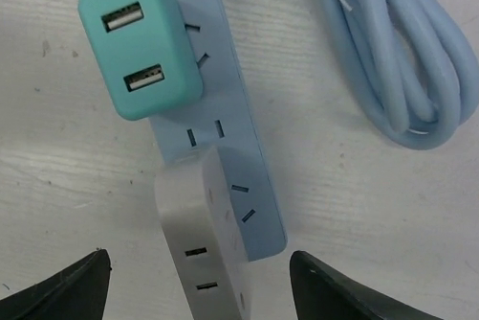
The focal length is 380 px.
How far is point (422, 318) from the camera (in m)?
0.081
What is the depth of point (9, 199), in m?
0.212
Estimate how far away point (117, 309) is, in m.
0.230
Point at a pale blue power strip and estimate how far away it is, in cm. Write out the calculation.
Location: (219, 120)
Endpoints: (154, 134), (248, 109)
Span in the image = √((248 − 154)² + (134 − 109)²) = 97 px
Real span ≈ 4.2 cm
Distance = focal length × real span ÷ span in the image = 380 × 4.2 ÷ 97 = 16.5 cm
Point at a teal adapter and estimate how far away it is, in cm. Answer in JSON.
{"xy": [130, 16], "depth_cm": 11.0}
